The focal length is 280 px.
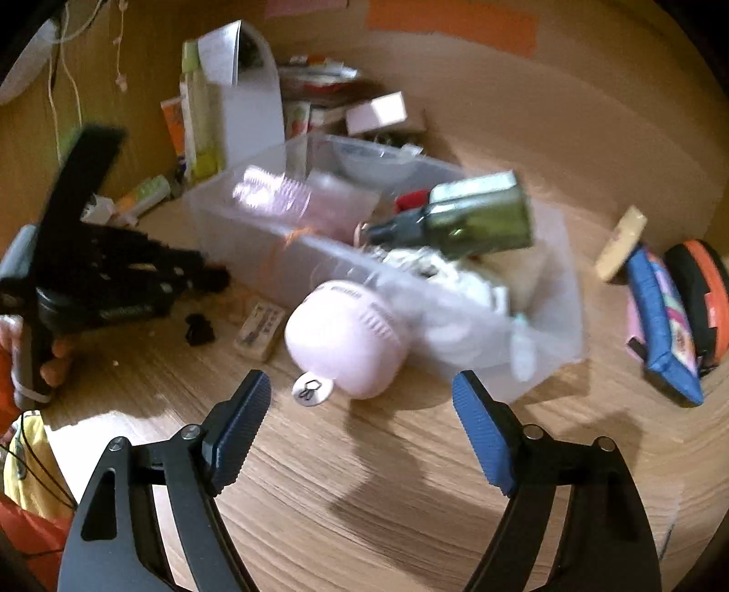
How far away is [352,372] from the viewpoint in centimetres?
12.2

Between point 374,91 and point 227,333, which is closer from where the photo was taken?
point 227,333

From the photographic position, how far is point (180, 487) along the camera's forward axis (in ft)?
0.15

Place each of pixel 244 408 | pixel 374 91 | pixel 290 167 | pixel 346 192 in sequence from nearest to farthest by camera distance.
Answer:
pixel 244 408
pixel 346 192
pixel 290 167
pixel 374 91

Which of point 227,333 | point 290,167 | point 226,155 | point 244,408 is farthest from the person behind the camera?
point 226,155

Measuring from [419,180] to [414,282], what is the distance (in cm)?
16.5

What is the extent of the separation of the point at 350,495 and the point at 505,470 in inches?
3.61

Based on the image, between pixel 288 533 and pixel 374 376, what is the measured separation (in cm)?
9.5

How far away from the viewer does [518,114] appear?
0.754ft

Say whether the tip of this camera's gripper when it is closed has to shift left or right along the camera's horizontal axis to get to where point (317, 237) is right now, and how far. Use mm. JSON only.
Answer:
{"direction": "left", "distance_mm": 22}

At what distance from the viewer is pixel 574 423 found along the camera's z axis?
143 mm

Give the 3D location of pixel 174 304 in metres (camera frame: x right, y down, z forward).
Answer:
(-0.150, 0.002, 0.193)

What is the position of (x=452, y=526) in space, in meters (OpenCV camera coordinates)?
(0.049, 0.118, 0.108)

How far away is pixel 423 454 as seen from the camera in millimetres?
137

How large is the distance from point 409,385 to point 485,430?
0.09 m

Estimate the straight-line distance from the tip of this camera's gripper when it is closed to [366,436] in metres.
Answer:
0.04

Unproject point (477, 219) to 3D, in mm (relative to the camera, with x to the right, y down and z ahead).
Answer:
(54, -38, 117)

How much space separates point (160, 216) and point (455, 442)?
1.276 feet

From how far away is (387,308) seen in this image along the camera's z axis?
13.1 cm

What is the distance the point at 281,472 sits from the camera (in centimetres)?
12.5

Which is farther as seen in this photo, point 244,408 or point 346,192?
point 346,192

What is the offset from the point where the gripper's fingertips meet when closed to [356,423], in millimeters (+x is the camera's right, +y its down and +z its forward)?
(-3, 31, 18)

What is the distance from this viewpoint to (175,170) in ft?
1.16

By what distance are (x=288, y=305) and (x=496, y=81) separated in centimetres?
32.5

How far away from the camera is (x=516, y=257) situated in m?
0.17

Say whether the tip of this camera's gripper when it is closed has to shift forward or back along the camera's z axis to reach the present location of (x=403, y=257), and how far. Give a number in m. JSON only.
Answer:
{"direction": "forward", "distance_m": 0.020}

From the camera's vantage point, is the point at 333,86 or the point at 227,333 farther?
the point at 333,86
